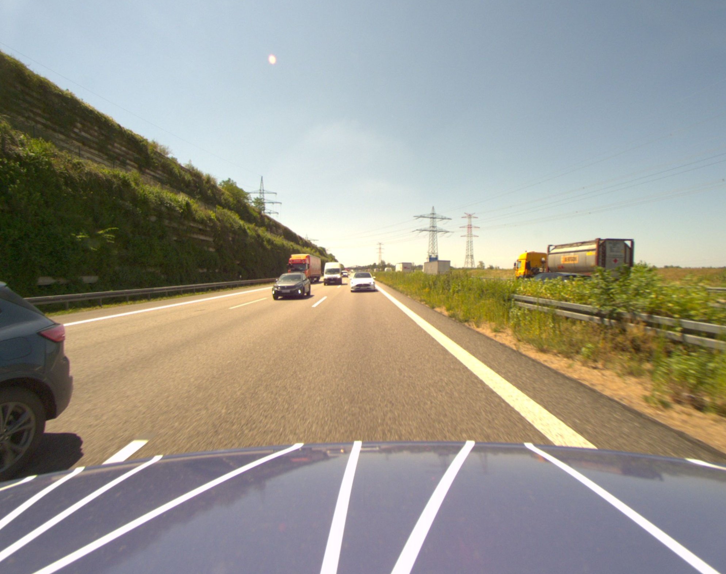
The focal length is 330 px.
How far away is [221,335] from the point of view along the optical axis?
9108mm

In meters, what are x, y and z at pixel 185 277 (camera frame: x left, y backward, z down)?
(16.47, -30.36, -0.89)

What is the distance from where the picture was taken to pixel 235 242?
45369 mm

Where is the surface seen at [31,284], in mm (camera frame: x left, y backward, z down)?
(16470, -16207, -139)

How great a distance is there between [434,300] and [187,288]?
65.6ft

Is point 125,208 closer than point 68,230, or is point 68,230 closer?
point 68,230

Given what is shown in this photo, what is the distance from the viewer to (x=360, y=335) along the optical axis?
8.63 meters

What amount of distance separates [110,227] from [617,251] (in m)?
33.4

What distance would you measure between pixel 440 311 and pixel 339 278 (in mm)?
25488

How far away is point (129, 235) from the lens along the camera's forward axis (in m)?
23.7

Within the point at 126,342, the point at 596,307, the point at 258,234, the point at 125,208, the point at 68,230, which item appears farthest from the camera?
the point at 258,234

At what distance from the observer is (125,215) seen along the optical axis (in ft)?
78.4

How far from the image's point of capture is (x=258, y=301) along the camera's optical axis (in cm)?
1894

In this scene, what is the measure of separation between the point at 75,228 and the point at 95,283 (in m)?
3.57

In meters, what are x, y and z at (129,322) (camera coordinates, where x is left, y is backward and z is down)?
(8.42, -11.87, 1.28)

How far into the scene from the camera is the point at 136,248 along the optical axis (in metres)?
24.1

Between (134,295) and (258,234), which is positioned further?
(258,234)

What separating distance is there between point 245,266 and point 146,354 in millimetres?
42292

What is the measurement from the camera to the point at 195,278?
3228 centimetres

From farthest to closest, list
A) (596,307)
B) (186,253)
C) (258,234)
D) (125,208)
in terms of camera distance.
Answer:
(258,234) → (186,253) → (125,208) → (596,307)

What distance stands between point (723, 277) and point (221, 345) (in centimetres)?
3420

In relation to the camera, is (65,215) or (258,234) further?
(258,234)

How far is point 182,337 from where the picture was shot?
351 inches
